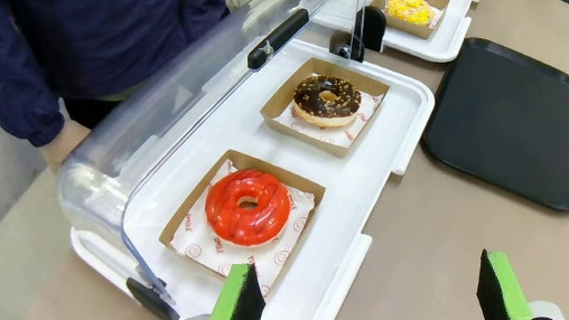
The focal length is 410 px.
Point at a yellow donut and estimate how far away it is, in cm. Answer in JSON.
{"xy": [409, 9], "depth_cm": 73.3}
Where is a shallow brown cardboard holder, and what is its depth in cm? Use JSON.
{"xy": [311, 66], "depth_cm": 60.0}
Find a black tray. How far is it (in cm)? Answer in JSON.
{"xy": [509, 121], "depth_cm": 60.3}
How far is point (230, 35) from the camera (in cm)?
38.5
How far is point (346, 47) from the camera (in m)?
0.609
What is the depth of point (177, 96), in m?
0.324
